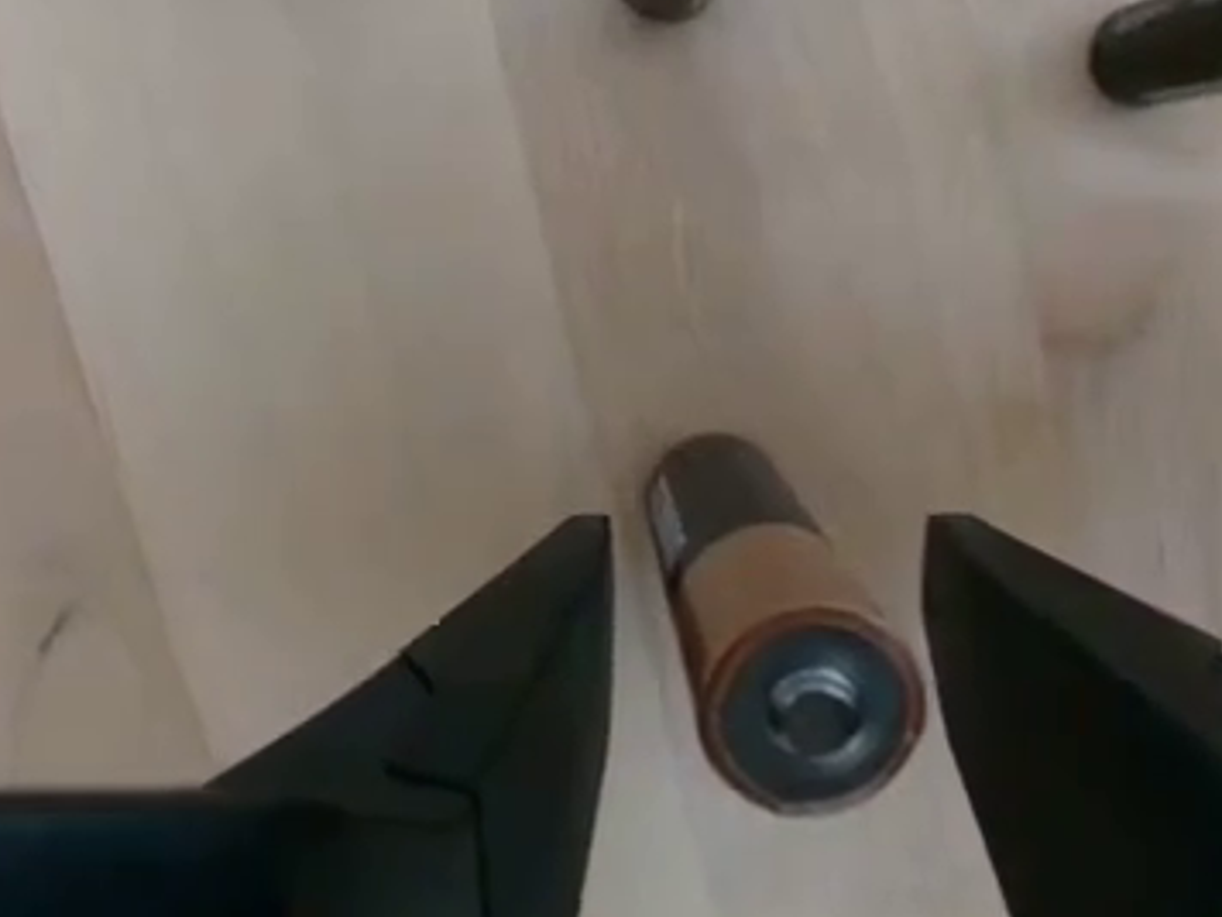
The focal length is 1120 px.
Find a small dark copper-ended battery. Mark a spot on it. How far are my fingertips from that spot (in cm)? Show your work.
Where the fingertips would meet: pixel (774, 559), depth ≈ 10.9 cm
Small dark copper-ended battery: pixel (808, 688), depth ≈ 7.3 cm
Ahead = object depth - fingertip depth = 7.3 - 10.9 = -3.6 cm
Right of the fingertips ≈ -0.1 cm
Down from the fingertips ≈ 0.2 cm
Total distance = √(ahead² + right² + down²) = √((-3.6)² + (-0.1)² + 0.2²) = 3.6 cm
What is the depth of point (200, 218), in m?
0.110
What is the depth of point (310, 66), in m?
0.109
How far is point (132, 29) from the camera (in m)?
0.107
